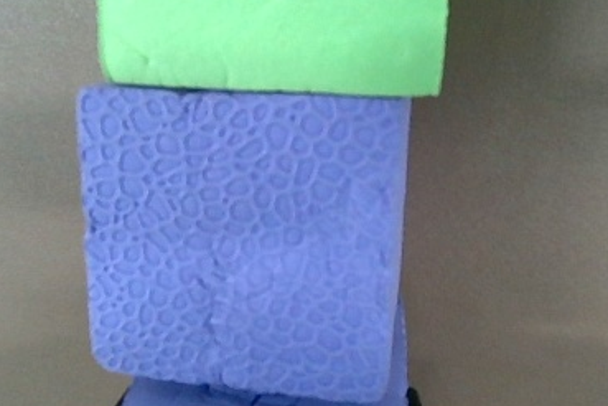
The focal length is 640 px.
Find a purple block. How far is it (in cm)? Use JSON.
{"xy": [243, 212], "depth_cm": 11.3}
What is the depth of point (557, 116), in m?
0.156
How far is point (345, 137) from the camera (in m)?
0.108
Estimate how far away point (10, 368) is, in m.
0.205
